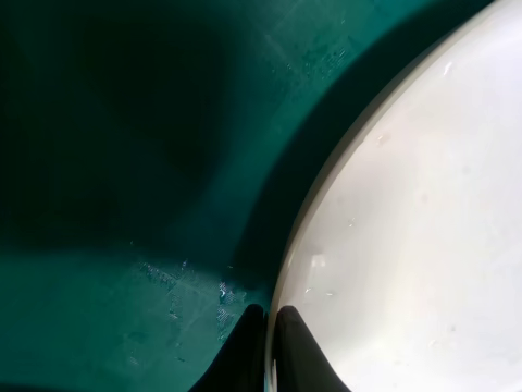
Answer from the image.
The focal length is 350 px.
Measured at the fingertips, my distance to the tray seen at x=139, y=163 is 2.1 in.
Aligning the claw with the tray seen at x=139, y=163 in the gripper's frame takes 1.2 in left and 1.7 in up.
